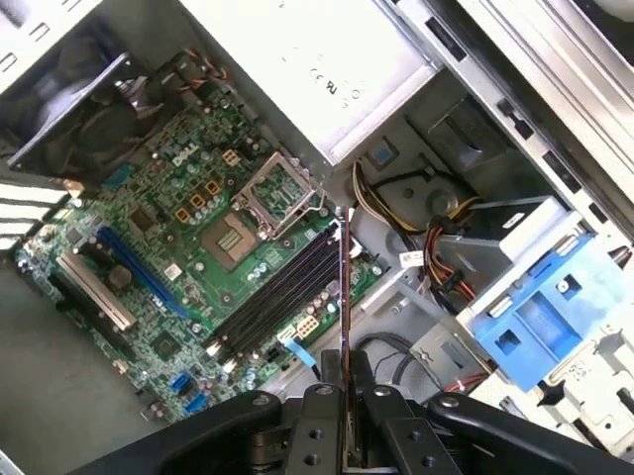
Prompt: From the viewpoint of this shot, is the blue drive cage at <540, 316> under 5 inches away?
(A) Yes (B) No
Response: B

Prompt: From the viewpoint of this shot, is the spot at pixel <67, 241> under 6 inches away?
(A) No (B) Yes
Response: A

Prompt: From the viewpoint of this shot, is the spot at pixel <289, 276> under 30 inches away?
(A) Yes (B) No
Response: A

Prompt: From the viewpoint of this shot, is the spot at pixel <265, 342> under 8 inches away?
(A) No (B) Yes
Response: A

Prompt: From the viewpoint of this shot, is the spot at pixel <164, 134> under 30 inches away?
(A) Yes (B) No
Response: A

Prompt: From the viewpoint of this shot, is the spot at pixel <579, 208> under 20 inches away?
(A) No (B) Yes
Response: B

